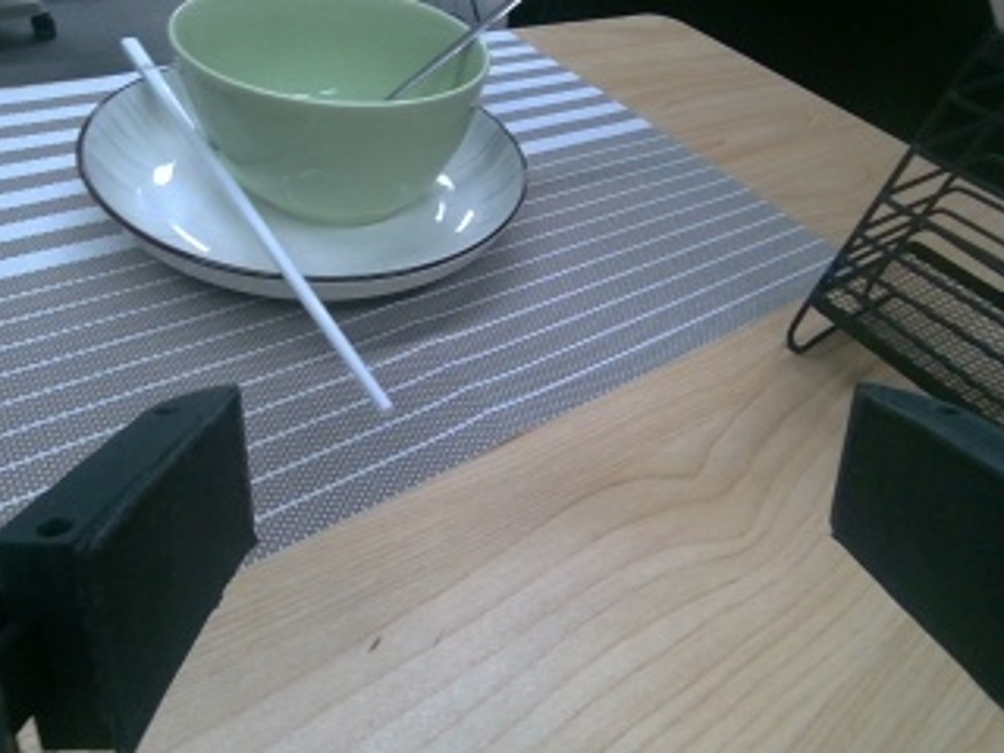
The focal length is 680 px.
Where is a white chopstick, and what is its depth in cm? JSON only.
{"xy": [142, 61], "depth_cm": 29.8}
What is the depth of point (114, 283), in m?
0.26
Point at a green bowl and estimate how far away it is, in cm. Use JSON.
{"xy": [293, 67], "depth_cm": 30.8}
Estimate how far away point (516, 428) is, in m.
0.24
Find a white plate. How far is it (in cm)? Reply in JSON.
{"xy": [145, 180], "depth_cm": 27.9}
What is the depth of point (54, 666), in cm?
5.8
